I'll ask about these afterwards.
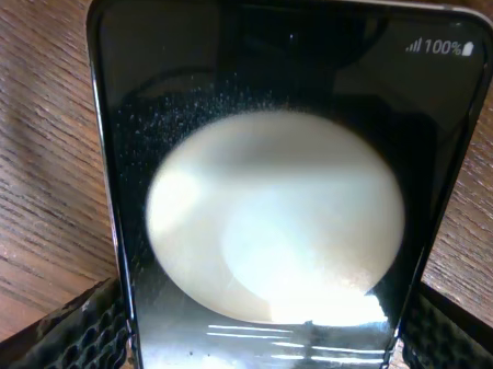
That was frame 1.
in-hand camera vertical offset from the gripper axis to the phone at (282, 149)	up: 46 mm
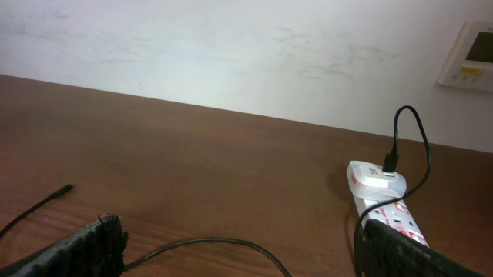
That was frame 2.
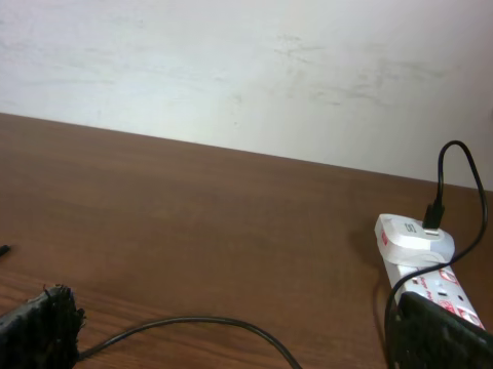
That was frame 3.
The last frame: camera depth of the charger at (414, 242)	340 mm
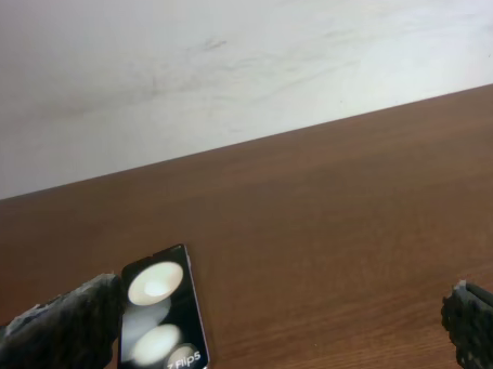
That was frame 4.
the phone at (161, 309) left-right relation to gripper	left
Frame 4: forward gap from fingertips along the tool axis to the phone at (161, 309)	166 mm
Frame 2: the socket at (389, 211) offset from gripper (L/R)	right: 192 mm
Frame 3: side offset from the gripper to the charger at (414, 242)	right: 179 mm
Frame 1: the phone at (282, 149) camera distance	69 mm
